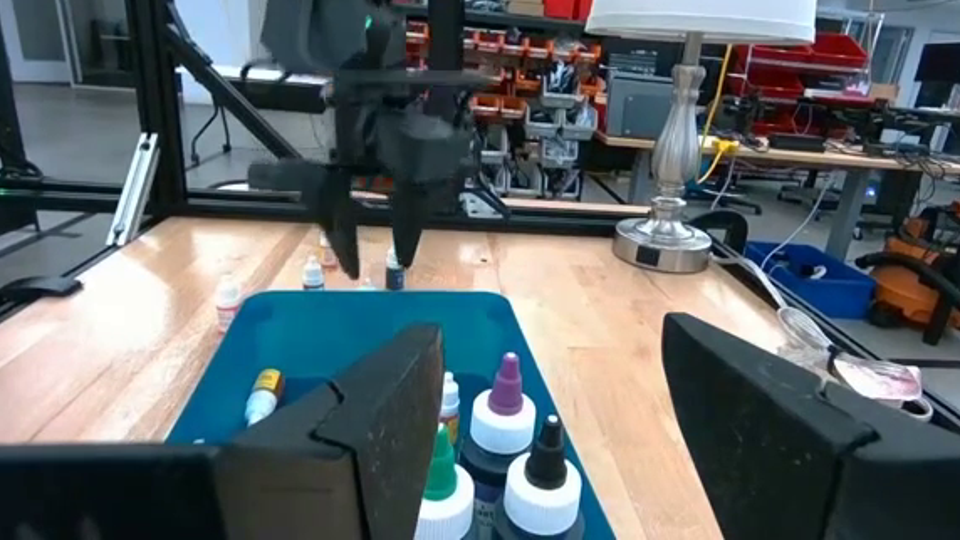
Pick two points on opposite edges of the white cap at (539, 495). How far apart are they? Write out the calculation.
Actual span ≈ 2.6 cm
Endpoints: (506, 491), (579, 502)
Apparent span = √((579 − 506)² + (502 − 491)²) = 74 px
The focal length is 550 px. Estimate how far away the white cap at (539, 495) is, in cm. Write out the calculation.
Depth = focal length × actual span ÷ apparent span = 550 × 2.6 ÷ 74 = 19.3 cm
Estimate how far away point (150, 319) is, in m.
0.470
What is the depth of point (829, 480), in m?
0.060
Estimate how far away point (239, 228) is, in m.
0.703
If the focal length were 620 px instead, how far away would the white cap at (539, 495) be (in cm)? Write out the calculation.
Depth = focal length × actual span ÷ apparent span = 620 × 2.6 ÷ 74 = 21.8 cm
